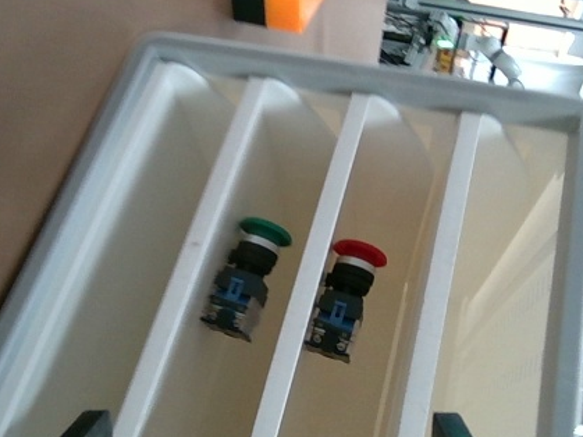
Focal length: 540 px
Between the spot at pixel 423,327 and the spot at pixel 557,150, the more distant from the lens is the spot at pixel 557,150.
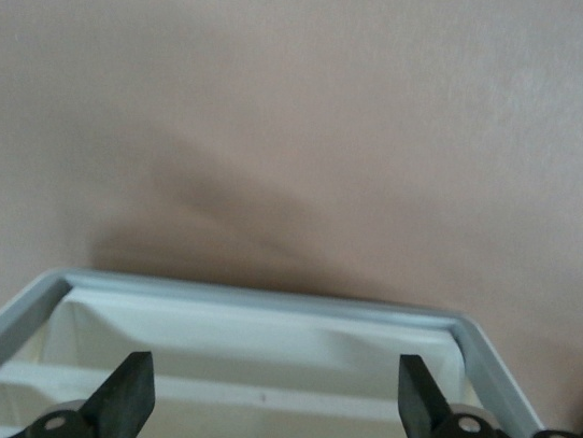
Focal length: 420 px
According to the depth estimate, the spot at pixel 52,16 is 22.8 cm from the camera.
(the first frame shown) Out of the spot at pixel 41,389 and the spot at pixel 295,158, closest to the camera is the spot at pixel 41,389.
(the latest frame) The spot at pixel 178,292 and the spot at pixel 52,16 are 17.3 cm apart.
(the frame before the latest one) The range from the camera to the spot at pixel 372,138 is 36.2 cm.
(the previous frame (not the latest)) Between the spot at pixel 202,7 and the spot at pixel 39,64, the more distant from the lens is the spot at pixel 202,7.
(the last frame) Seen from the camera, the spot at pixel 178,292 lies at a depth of 27.0 cm.
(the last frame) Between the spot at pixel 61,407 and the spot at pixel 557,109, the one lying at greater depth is the spot at pixel 557,109.
